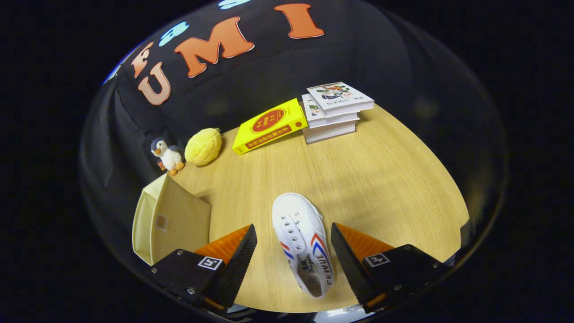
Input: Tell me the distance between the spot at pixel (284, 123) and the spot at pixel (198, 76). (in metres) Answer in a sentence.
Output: The 3D distance between the spot at pixel (284, 123) and the spot at pixel (198, 76) comes to 0.576 metres.
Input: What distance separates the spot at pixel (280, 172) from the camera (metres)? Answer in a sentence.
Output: From the lens, the spot at pixel (280, 172) is about 0.370 metres away.
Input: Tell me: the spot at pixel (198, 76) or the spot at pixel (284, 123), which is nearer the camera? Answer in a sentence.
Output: Of the spot at pixel (198, 76) and the spot at pixel (284, 123), nearest the camera position is the spot at pixel (284, 123).
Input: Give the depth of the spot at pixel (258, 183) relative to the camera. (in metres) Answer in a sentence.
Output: As far as I can tell, the spot at pixel (258, 183) is 0.365 metres from the camera.
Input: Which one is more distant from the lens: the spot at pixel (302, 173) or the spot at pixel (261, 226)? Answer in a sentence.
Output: Of the two, the spot at pixel (302, 173) and the spot at pixel (261, 226), the farther is the spot at pixel (302, 173).
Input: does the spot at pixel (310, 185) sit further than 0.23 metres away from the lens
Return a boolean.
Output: true
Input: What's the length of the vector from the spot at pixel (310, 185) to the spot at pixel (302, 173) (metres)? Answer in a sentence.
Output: A string stretched from the spot at pixel (310, 185) to the spot at pixel (302, 173) would measure 0.048 metres.
